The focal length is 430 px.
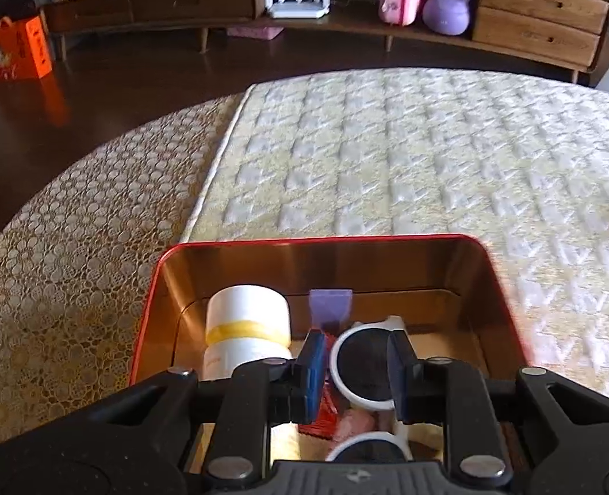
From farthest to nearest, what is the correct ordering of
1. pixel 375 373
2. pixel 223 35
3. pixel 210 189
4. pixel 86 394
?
pixel 223 35 → pixel 210 189 → pixel 86 394 → pixel 375 373

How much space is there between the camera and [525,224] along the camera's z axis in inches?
12.63

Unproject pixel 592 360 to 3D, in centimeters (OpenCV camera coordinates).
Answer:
(18.8, 7.7, 23.3)

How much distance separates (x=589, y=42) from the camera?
1.226 m

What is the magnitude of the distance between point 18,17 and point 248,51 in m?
1.306

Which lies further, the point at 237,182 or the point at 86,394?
the point at 237,182

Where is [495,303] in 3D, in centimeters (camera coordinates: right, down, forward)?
(10.0, 3.0, 20.9)

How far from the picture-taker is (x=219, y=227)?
330mm

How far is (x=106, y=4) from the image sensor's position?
1.561 meters

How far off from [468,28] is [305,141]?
137.8cm

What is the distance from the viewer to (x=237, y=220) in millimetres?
333

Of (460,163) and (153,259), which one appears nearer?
(153,259)

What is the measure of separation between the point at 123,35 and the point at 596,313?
2.339 meters

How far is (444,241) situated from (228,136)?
0.259 meters

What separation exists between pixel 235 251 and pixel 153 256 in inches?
4.48

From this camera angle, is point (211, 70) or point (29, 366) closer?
point (29, 366)

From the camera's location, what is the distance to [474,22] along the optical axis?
134.2cm

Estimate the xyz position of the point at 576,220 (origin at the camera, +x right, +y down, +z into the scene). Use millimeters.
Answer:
(235, -23, 321)

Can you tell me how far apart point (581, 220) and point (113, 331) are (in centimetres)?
38.5

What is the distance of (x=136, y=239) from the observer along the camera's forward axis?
1.090ft

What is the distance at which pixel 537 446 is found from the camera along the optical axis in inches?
2.65

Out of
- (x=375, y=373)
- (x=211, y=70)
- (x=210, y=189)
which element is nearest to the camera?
(x=375, y=373)

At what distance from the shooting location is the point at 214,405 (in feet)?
0.289
